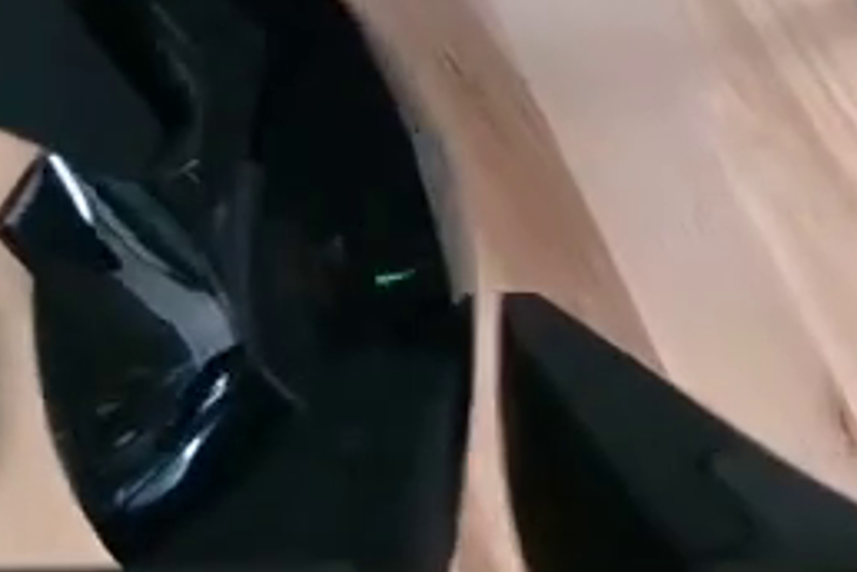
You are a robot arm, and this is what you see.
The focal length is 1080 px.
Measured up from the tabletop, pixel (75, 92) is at 9 inches.
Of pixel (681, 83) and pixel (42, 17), pixel (681, 83) is lower.
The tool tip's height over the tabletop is 9 inches.
